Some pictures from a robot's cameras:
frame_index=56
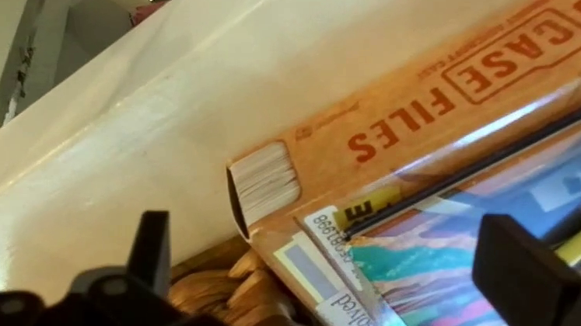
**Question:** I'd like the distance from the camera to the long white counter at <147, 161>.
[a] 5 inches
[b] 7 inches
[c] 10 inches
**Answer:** c

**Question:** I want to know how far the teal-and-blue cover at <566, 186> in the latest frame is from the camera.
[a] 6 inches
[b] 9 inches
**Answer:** b

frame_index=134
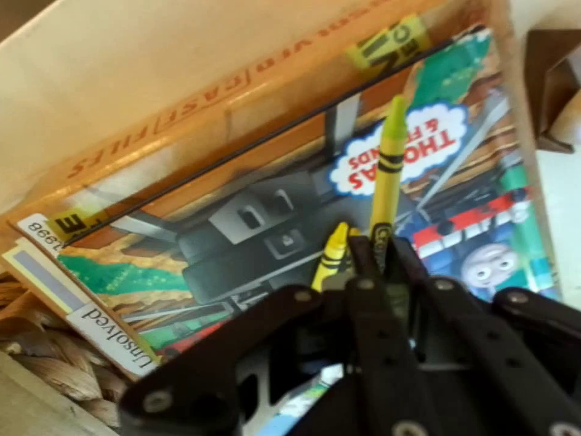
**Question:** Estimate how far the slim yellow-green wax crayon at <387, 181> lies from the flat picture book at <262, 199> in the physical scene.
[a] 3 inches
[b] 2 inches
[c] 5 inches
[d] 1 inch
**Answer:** a

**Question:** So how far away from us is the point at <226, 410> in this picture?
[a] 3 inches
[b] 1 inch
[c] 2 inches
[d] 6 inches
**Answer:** a

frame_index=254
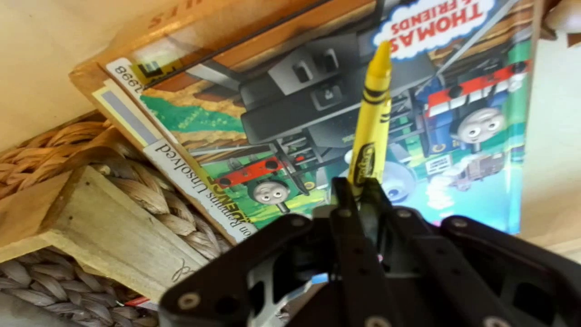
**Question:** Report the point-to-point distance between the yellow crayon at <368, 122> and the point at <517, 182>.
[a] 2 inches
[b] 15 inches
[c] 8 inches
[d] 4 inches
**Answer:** c

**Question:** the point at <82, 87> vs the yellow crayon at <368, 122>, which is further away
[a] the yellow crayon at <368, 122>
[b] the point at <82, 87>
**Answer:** b

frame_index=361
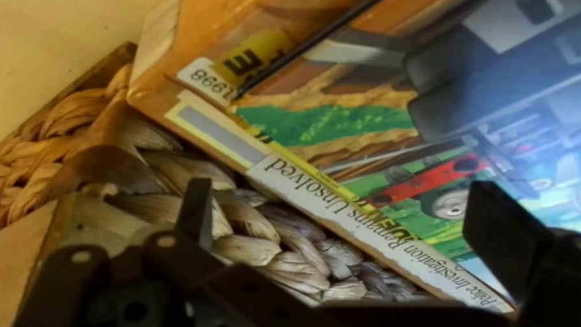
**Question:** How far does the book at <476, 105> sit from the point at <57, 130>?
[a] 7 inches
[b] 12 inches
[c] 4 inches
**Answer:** a

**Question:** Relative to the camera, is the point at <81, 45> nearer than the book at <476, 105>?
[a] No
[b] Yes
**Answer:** a

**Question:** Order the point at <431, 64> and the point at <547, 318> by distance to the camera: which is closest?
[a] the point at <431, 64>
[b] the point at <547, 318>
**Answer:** b

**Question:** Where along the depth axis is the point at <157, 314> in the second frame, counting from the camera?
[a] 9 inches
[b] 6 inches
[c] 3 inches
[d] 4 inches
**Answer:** a

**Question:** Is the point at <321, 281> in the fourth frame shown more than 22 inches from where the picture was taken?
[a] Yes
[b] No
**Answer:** b

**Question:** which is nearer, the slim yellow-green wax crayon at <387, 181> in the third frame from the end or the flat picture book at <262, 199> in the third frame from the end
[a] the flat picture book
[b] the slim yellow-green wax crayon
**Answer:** b

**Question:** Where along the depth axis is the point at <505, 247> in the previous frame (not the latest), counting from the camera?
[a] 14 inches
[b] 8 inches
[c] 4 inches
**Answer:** c

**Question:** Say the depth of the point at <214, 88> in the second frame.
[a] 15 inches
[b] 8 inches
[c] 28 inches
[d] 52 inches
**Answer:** b

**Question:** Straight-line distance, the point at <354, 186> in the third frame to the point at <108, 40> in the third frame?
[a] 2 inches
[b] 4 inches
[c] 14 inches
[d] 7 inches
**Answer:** d

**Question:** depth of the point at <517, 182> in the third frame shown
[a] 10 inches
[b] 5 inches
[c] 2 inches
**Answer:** a

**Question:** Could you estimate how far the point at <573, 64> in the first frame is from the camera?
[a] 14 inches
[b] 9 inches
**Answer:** b

